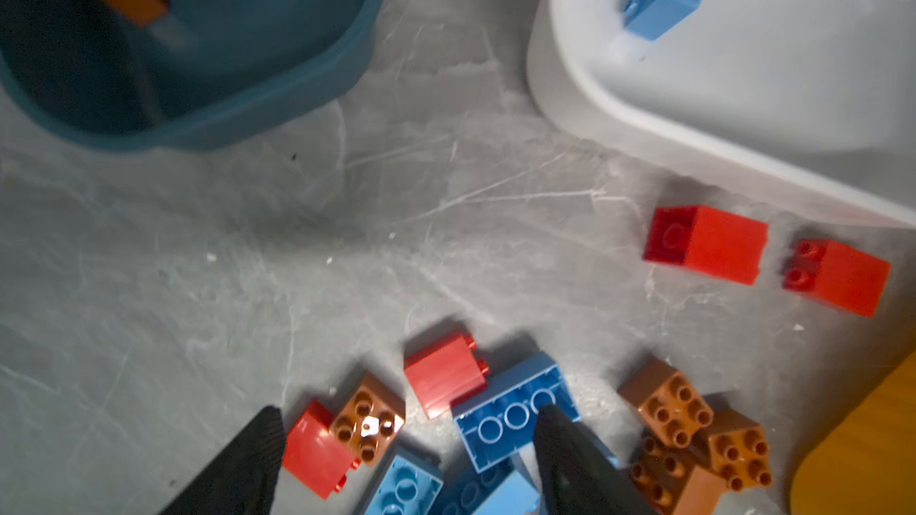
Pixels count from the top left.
Q: From the camera's view, which way should the blue brick located at [494, 419] not be slid if it is meant to get closer to the orange-brown brick located at [659, 391] sideways: left or right?
A: left
Q: If the orange-brown brick located at [659, 391] tows the blue brick located at [494, 419] behind it, which way is the pair heading in the image, right or left?
A: right
